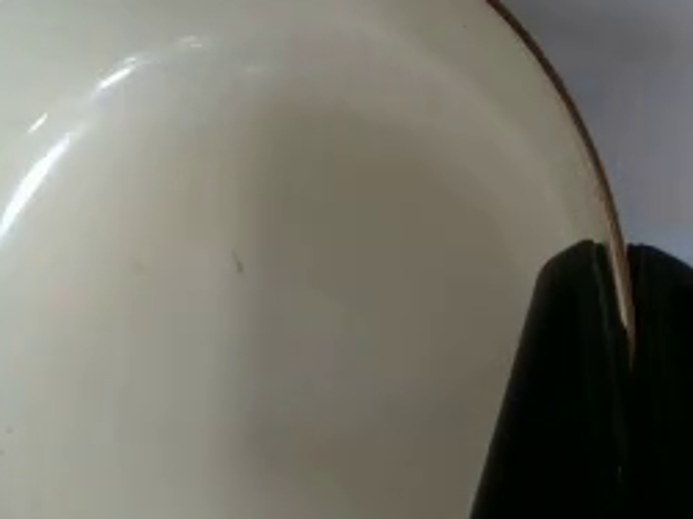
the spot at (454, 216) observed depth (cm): 15.4
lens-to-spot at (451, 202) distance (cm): 15.4
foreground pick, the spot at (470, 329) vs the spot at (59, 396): spot at (470, 329)
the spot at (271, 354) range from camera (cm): 16.7
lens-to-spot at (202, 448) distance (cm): 17.0
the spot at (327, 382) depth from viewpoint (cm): 16.3
